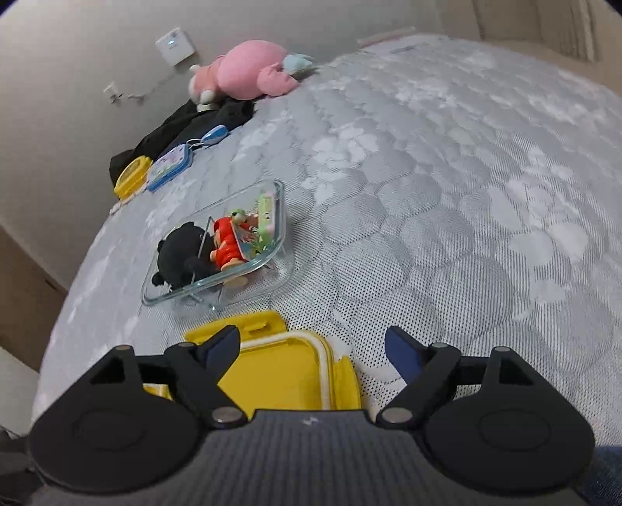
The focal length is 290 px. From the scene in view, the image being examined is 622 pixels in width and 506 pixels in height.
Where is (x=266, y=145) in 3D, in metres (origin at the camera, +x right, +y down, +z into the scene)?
(-0.093, -0.243, 0.555)

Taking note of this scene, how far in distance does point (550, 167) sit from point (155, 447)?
1.279 ft

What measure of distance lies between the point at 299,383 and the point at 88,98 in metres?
1.595

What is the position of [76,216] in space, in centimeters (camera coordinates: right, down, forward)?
(-148.4, -29.7, 136.5)

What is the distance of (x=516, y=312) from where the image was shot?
17.6cm

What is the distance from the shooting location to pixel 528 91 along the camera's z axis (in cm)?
34.5

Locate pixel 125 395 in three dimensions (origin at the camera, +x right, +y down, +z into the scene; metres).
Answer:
(-0.045, 0.032, 0.054)

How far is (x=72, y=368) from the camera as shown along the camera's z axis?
0.357 m

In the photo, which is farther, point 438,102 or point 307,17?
point 307,17

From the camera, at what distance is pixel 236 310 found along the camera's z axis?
29.7 cm

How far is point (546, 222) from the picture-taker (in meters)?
0.202

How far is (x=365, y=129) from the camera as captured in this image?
43.5 cm

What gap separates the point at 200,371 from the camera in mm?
74

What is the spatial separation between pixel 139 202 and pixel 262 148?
1.401ft

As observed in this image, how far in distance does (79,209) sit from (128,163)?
83.0 cm

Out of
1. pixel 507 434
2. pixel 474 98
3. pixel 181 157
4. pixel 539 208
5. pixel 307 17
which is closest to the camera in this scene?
pixel 507 434

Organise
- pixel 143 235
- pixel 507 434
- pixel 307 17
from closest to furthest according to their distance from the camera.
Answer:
1. pixel 507 434
2. pixel 143 235
3. pixel 307 17

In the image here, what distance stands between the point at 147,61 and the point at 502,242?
1.438m

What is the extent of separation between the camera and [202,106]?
91.3 centimetres

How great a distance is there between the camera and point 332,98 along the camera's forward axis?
0.610m

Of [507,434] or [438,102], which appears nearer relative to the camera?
[507,434]

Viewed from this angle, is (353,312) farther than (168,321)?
No

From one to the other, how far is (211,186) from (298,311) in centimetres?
38.4
